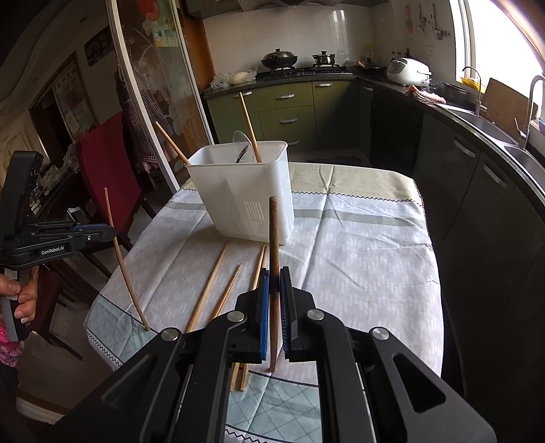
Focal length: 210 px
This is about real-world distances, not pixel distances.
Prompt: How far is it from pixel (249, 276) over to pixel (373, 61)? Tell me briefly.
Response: Somewhere around 6.9 feet.

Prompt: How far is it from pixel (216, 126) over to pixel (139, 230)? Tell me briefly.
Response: Somewhere around 3.8 feet.

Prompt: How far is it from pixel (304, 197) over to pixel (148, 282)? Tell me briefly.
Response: Somewhere around 1.2 feet.

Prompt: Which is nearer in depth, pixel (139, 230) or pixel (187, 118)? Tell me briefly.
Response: Pixel (187, 118) is closer.

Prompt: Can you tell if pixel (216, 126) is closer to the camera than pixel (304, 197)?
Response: no

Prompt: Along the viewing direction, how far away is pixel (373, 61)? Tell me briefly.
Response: It's about 4.3 feet away.

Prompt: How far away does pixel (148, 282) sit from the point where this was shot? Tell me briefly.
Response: Pixel (148, 282) sits about 1.1 feet away.

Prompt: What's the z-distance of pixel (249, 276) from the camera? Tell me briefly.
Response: Pixel (249, 276) sits about 1.1 feet away.

